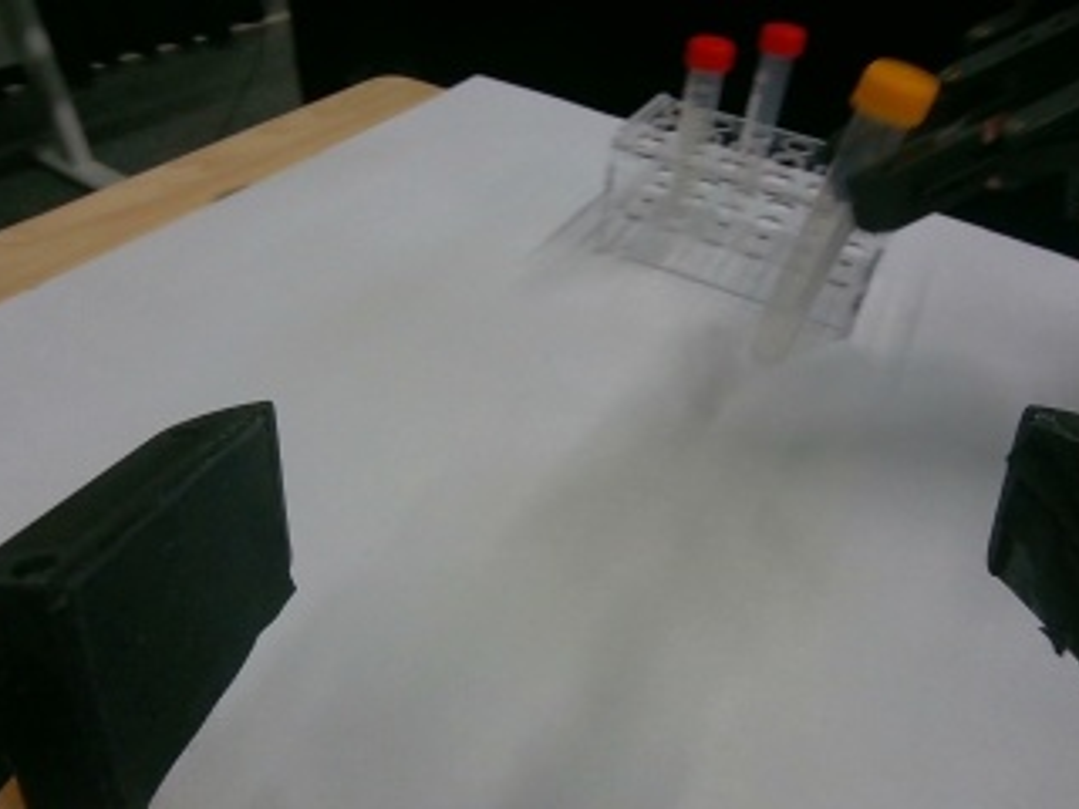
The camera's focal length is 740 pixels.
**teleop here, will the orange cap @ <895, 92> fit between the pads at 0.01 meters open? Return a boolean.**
false

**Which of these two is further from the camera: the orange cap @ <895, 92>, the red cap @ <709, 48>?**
the red cap

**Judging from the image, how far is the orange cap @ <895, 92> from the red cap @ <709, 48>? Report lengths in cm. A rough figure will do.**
17 centimeters

